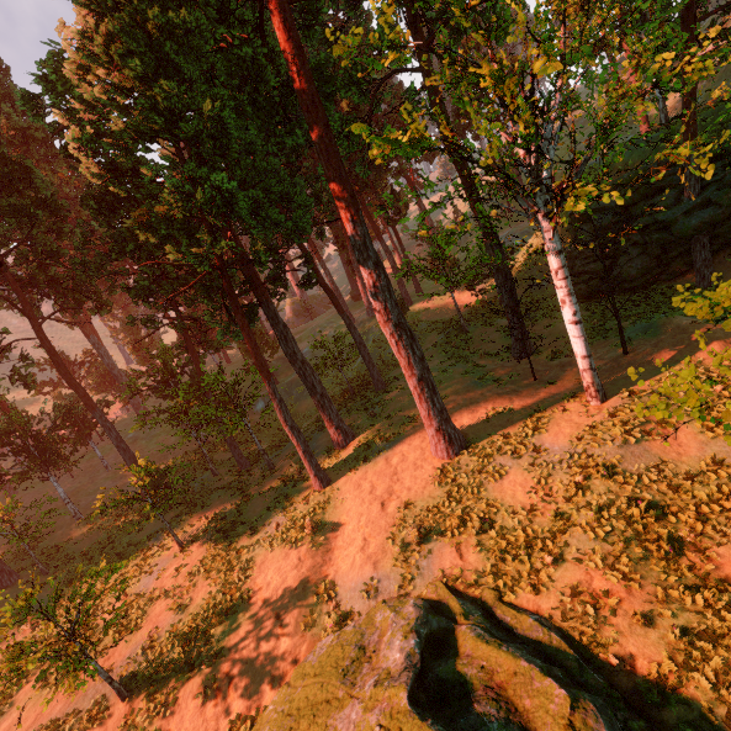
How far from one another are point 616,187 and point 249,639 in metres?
30.7

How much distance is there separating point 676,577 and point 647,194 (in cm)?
2225

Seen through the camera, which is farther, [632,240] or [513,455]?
[632,240]

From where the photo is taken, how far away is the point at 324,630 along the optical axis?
520 inches

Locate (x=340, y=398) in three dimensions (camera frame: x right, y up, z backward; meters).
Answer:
(-2.00, -2.76, -32.61)

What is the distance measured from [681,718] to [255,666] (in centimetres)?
1153

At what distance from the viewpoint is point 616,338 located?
2079 cm

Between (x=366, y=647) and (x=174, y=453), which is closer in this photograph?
(x=366, y=647)

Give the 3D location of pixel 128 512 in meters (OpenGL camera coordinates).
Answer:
(-16.75, -10.41, -28.27)

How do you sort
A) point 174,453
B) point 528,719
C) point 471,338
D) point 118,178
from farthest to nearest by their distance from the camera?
point 174,453, point 471,338, point 118,178, point 528,719

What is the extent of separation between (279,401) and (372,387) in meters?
11.3

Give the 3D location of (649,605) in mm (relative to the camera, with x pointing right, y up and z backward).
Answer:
(6664, -5646, -9182)

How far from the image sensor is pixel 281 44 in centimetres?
1333

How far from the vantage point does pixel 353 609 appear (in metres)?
13.2

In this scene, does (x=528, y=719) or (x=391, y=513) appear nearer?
(x=528, y=719)

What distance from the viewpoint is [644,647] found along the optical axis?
8420 mm

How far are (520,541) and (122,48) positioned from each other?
66.1ft

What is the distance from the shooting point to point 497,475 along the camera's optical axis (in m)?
15.2

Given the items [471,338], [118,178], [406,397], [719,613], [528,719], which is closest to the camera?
[528,719]

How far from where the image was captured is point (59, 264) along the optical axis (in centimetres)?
2691

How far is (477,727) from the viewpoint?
263 inches

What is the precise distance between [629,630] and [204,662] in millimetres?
13371

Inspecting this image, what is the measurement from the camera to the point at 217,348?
3029cm
